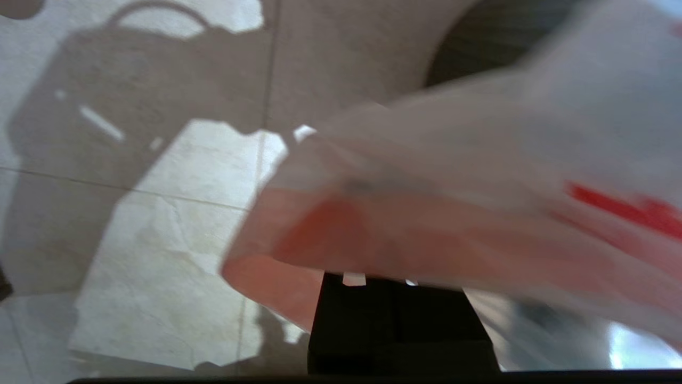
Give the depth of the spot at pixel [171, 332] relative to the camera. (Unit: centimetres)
approximately 48.0 centimeters
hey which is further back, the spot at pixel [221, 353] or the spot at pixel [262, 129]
the spot at pixel [221, 353]
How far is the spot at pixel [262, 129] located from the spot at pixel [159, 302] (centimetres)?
approximately 28.3 centimeters
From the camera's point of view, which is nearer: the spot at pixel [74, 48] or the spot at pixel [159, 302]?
the spot at pixel [74, 48]
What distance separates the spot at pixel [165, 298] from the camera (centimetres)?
approximately 45.0 centimeters
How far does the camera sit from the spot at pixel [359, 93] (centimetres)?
approximately 32.7 centimeters
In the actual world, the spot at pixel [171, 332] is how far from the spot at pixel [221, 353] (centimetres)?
approximately 7.6 centimeters
